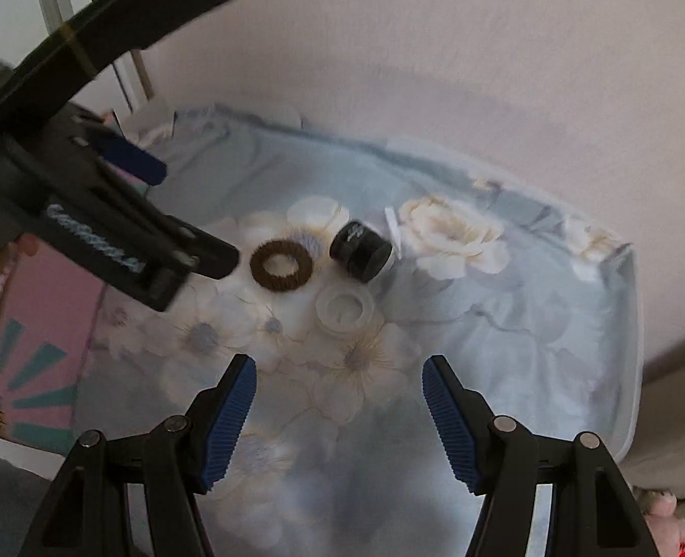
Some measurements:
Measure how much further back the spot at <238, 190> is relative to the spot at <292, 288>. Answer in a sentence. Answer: The camera's distance to the spot at <238, 190> is greater than its distance to the spot at <292, 288> by 5.1 cm.
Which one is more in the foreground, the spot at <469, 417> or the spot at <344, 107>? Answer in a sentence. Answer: The spot at <469, 417> and the spot at <344, 107> differ in depth, and the closer of them is the spot at <469, 417>.
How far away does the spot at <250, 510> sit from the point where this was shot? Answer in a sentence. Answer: The camera is separated from the spot at <250, 510> by 12.5 cm.
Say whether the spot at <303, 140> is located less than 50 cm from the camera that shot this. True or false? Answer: true
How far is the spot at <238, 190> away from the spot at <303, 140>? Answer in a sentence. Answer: A straight line from the spot at <238, 190> to the spot at <303, 140> would be 8.3 cm long.
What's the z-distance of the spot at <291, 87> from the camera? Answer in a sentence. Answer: The camera is separated from the spot at <291, 87> by 26.5 cm.
